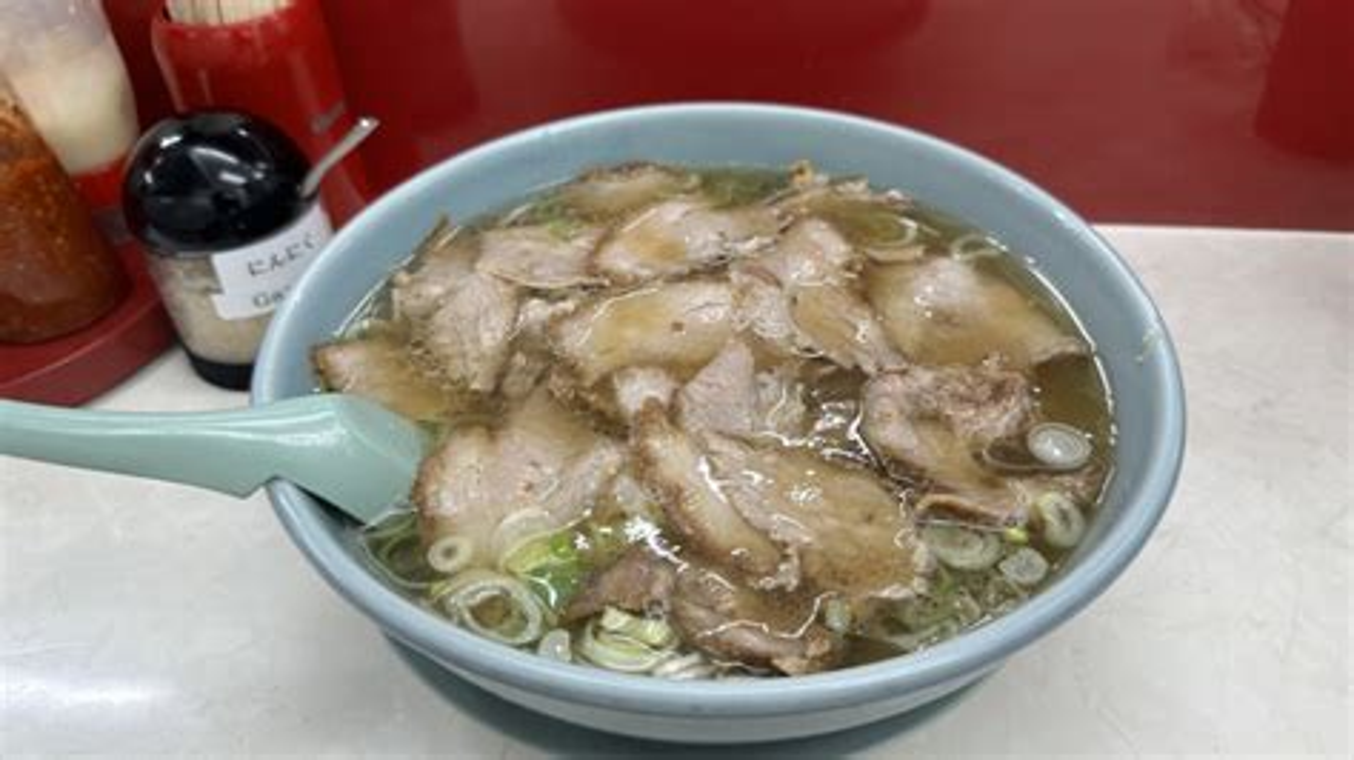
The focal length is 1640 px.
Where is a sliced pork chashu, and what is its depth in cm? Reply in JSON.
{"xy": [964, 315], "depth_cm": 44.3}
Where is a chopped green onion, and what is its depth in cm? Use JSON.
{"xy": [492, 607], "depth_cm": 38.3}
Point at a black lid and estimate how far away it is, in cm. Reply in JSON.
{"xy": [212, 181], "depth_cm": 46.9}
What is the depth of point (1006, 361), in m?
0.43
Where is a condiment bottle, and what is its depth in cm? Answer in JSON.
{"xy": [221, 230], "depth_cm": 47.4}
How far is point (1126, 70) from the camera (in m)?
0.52
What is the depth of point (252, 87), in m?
0.51
